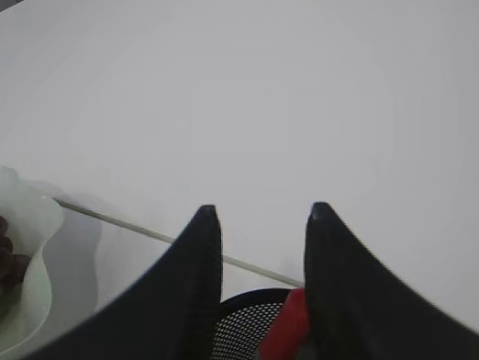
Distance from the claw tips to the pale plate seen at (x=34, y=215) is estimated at 25.1cm.
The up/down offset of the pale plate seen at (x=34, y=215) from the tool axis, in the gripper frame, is 11.4cm down.
